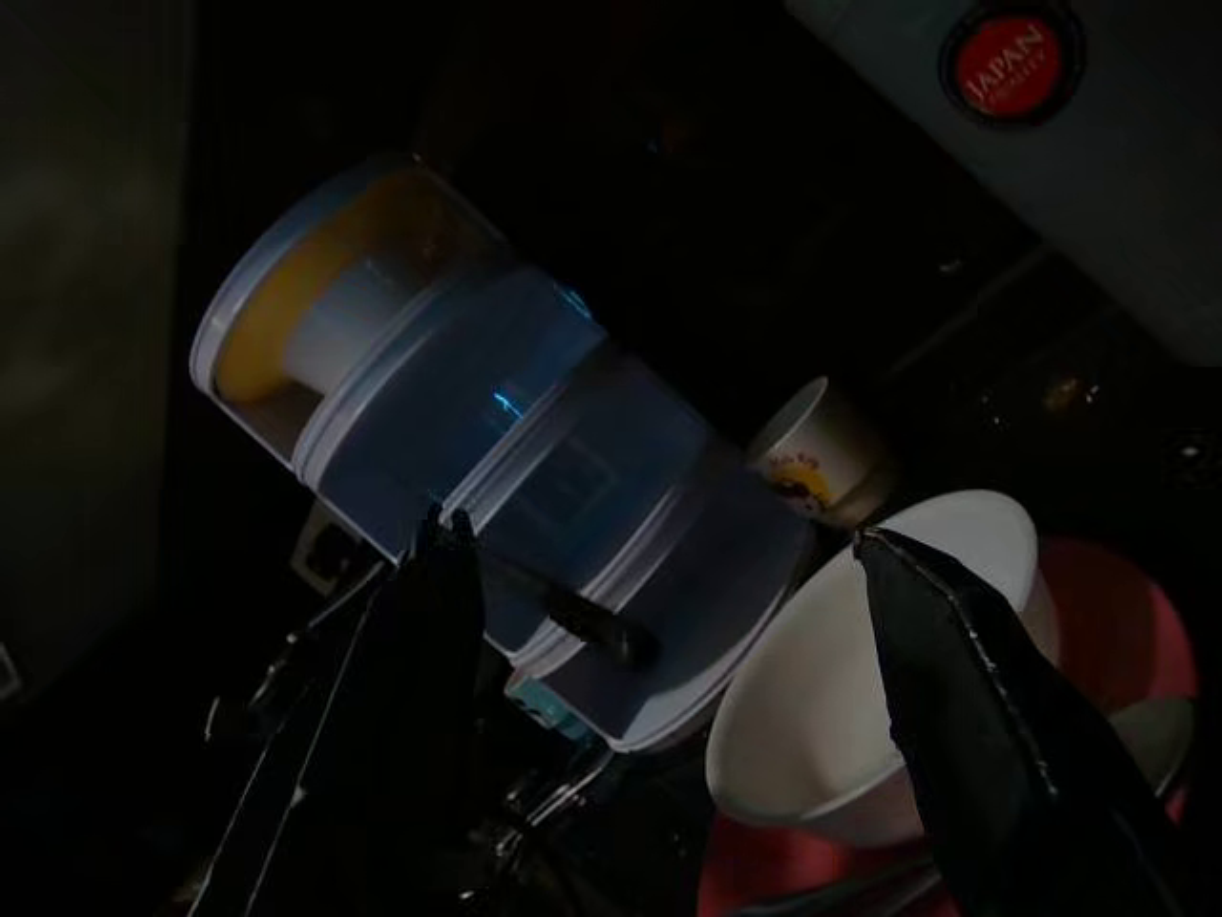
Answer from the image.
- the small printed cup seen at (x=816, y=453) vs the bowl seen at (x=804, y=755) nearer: the bowl
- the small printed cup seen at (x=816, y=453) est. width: 96mm
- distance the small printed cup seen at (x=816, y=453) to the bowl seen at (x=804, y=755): 224mm
